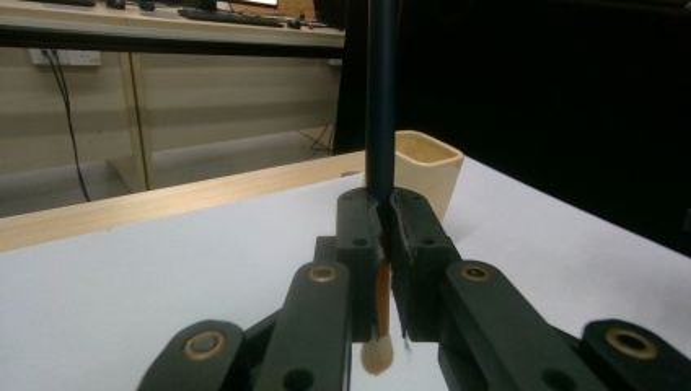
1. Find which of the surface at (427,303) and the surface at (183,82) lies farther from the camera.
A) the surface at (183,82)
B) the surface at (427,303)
A
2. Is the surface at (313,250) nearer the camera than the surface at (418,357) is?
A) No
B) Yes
A
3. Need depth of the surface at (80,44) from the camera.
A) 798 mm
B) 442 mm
A
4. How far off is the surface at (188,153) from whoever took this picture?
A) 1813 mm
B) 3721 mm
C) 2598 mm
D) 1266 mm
A
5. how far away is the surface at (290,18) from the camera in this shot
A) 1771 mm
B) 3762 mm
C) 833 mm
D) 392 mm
A
